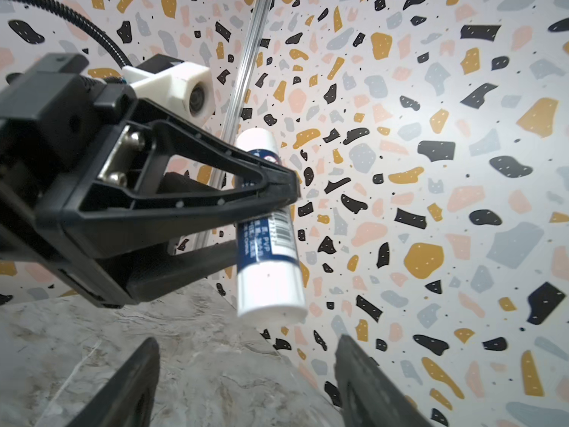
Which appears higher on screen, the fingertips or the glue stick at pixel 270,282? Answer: the glue stick at pixel 270,282
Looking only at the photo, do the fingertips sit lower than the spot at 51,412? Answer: no
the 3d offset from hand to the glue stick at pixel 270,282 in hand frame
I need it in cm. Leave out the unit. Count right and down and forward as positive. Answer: (+0.9, -2.7, +0.4)
